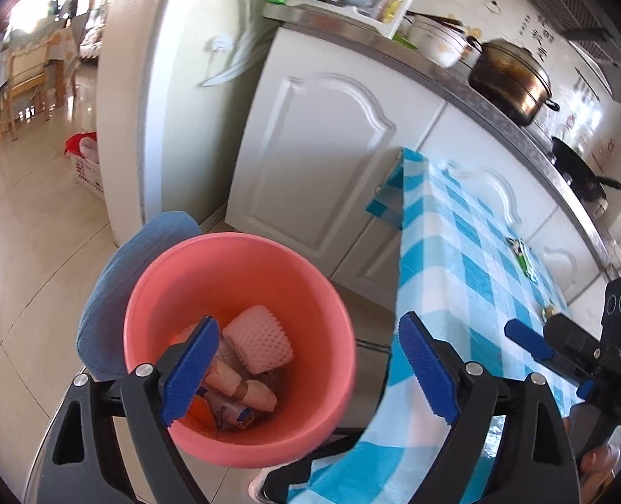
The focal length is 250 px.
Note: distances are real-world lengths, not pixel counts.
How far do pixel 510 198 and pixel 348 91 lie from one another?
462 millimetres

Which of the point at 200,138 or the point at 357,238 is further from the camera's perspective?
the point at 357,238

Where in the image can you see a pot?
[510, 83]

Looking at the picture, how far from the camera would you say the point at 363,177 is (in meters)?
0.577

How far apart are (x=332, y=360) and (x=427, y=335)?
6.69 inches

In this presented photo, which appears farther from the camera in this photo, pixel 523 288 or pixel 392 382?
pixel 523 288

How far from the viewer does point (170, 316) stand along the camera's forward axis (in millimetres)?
269

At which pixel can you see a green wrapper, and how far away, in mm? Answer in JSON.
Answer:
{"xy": [523, 256], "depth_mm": 368}

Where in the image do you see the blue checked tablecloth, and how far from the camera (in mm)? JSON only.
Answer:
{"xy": [469, 269], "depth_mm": 249}

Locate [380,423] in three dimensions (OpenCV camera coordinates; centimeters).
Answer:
(5.3, 12.8, 15.2)

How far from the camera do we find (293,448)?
14.6 cm

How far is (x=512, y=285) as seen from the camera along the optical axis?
0.283m

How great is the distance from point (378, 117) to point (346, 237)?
343mm

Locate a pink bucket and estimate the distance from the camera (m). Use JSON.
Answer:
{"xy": [247, 264], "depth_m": 0.287}

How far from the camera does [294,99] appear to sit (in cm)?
50.2

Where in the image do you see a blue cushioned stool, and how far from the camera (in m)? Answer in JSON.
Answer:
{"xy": [106, 293], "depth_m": 0.193}

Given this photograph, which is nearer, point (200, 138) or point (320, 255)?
point (200, 138)

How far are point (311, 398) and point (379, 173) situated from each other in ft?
1.617

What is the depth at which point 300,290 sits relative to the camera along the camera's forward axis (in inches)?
11.31

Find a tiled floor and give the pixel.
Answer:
[32, 236]

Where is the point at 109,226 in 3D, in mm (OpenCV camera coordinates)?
(-761, -94, 729)

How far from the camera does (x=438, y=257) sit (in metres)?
0.238

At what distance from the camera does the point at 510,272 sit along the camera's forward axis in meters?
0.311
